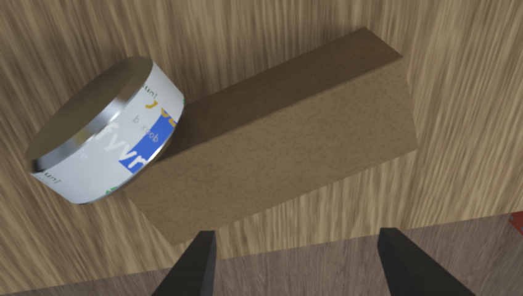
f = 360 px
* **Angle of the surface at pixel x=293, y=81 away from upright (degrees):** 0°
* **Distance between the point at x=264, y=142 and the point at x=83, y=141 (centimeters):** 9.3 cm
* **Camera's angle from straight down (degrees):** 36°
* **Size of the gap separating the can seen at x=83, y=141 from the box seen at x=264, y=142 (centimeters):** 0.6 cm
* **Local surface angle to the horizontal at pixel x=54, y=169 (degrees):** 14°
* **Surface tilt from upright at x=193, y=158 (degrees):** 90°
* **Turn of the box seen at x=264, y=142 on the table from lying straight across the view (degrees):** 22°
